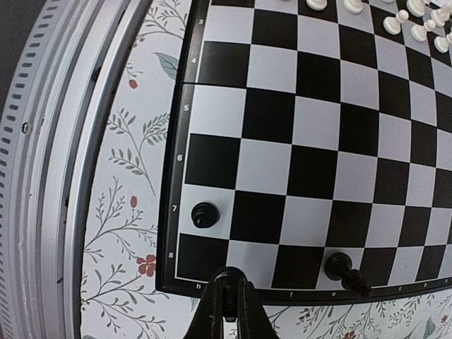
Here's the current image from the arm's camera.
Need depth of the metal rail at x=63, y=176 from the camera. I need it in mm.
About 165 millimeters.
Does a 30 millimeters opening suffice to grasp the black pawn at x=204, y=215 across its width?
Yes.
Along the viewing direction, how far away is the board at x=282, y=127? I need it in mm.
About 144 millimeters.
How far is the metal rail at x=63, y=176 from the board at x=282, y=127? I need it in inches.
About 6.7 inches.
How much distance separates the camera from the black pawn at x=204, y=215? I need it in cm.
About 13.8 centimeters.
